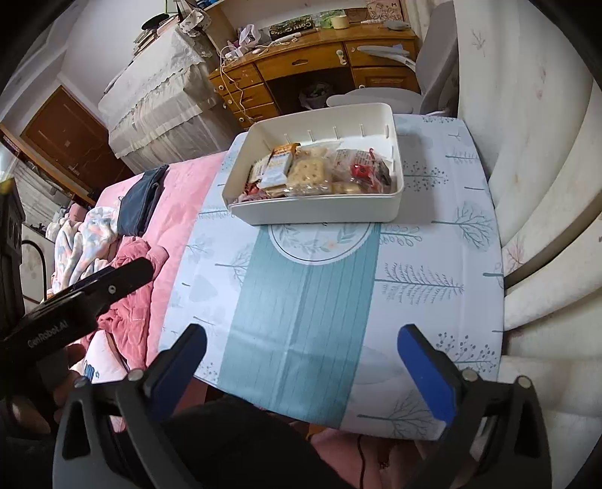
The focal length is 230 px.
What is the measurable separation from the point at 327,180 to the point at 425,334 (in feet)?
0.875

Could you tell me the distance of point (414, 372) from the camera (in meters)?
0.092

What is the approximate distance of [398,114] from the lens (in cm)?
45.5

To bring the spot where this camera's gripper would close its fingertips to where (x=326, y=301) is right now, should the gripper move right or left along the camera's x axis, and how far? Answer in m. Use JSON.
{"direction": "right", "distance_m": 0.036}

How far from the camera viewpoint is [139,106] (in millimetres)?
1176

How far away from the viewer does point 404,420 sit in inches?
9.77

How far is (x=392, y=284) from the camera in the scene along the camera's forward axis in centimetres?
33.1

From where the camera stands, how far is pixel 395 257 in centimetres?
34.5

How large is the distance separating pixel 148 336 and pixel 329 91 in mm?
1810

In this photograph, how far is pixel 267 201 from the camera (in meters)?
0.356

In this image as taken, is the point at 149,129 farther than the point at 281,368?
Yes

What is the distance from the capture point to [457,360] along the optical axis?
0.255m

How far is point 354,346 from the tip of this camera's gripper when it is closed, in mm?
222

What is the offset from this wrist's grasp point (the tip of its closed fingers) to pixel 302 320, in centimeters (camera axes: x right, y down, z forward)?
(0.0, 6.1, 22.8)

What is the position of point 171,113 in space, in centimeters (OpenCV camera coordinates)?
(-92.7, -103.0, 119.4)

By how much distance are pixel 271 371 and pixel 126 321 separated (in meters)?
0.757

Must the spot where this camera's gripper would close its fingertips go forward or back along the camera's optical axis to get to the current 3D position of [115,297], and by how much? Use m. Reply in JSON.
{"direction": "back", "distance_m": 0.024}

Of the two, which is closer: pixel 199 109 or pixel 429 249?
pixel 429 249

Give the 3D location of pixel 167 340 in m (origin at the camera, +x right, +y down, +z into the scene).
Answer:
(-0.306, 0.186, 0.434)

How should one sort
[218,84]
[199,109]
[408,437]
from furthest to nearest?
1. [199,109]
2. [218,84]
3. [408,437]

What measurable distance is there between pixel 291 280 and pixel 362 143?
33.3cm

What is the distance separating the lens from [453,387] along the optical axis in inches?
2.47

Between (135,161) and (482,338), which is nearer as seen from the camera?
(482,338)

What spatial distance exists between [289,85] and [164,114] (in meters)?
0.919

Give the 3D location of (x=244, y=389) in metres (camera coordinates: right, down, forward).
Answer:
(-0.099, 0.225, 0.342)

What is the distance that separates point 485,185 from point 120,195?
5.958 ft

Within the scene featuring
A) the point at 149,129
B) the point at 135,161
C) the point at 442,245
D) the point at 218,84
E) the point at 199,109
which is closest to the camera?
the point at 442,245
